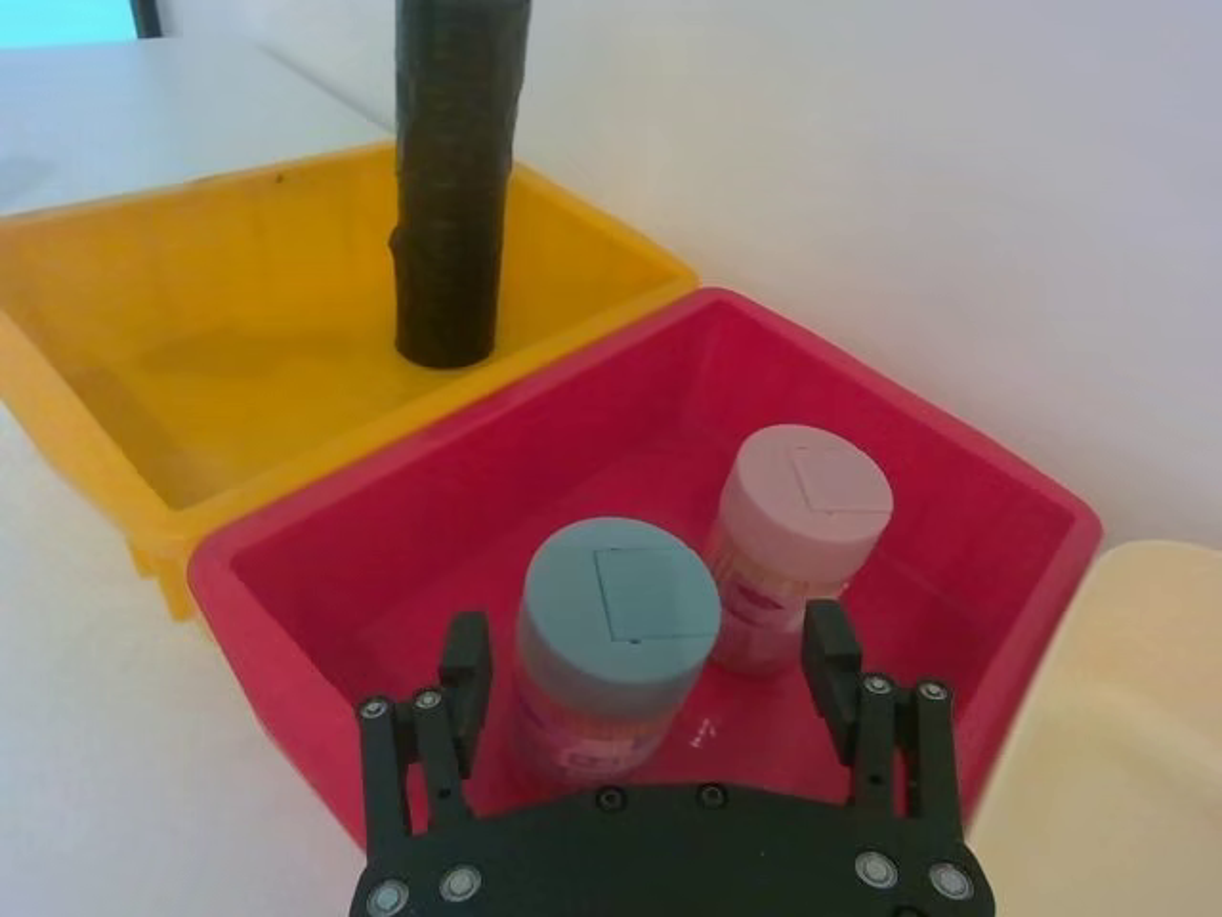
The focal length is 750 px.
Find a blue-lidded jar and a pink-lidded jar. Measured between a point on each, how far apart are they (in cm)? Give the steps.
Blue-lidded jar: pixel (615, 640), depth ≈ 17.2 cm
Pink-lidded jar: pixel (799, 524), depth ≈ 21.2 cm
Gap in the image plane ≈ 5.7 cm
Depth gap = 21.2 - 17.2 = 4.0 cm
Straight-line distance = √(gap in the image plane² + depth gap²) = √(5.7² + 4.0²) = 7.0 cm
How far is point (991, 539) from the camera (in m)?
0.28
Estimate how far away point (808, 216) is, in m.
0.34
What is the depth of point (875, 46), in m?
0.29
